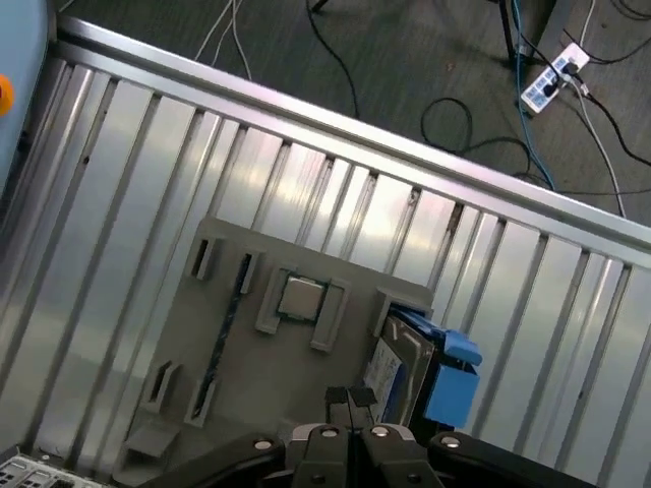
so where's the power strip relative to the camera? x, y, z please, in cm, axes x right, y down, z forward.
(67.8, -51.2, 118.9)

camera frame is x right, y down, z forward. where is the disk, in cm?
(4.2, 7.3, 25.0)

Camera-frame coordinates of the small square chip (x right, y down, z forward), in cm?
(-1.8, 4.1, 32.9)

